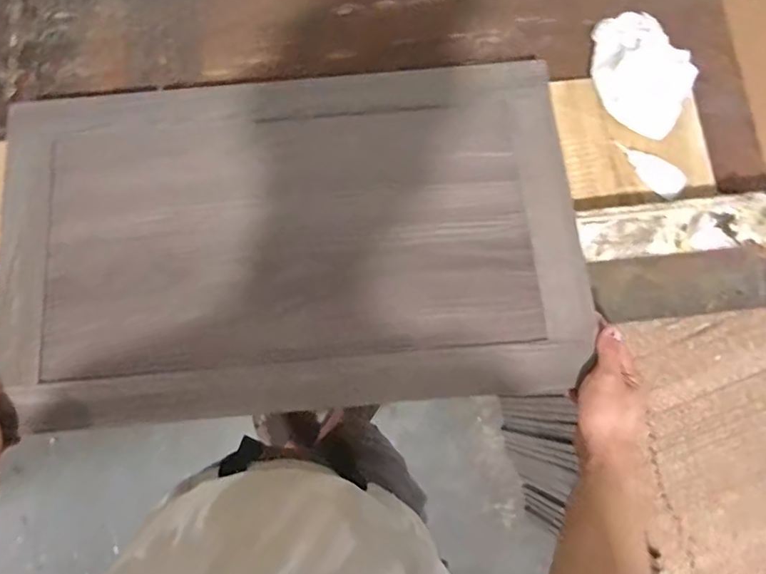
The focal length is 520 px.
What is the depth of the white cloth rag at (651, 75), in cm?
67.3
